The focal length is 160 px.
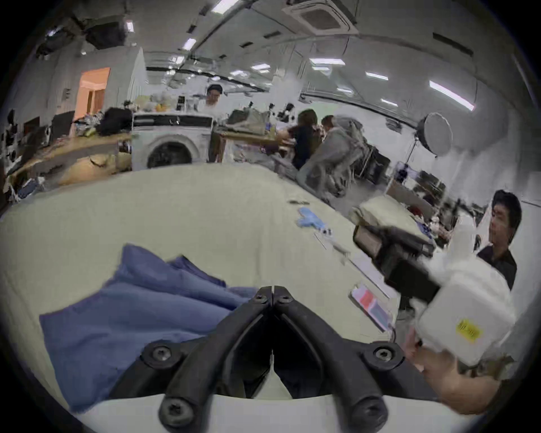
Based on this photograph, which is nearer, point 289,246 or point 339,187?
point 289,246

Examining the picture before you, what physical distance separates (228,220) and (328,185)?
1.020 m

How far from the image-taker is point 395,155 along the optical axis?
5.149 meters

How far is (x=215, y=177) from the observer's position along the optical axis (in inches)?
29.68

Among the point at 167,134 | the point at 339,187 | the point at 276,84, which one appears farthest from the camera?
the point at 276,84

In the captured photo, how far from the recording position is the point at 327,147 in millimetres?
1010

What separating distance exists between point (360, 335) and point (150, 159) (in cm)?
136.7

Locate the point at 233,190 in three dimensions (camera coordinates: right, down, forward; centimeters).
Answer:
(-16.1, -11.4, 67.1)

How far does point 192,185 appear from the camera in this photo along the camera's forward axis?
624 millimetres

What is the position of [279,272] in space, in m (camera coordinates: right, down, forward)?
(0.020, 0.136, 0.380)

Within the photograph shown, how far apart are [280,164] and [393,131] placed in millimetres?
7379

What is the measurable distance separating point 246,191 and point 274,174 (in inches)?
15.57

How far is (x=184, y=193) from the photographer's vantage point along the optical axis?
0.553 metres

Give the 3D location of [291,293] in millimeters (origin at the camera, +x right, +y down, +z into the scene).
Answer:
(48, 174, 338)

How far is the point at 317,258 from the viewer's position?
461mm

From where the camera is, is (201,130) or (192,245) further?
(201,130)

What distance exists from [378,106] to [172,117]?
857.1cm

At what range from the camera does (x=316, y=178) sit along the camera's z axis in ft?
4.056

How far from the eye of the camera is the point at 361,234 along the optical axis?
0.186 metres

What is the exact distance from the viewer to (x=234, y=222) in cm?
49.0

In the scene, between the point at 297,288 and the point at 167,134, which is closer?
the point at 297,288

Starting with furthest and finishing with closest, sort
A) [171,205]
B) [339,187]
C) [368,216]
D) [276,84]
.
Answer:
[276,84] > [339,187] > [368,216] > [171,205]

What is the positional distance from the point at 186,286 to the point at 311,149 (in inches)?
51.93
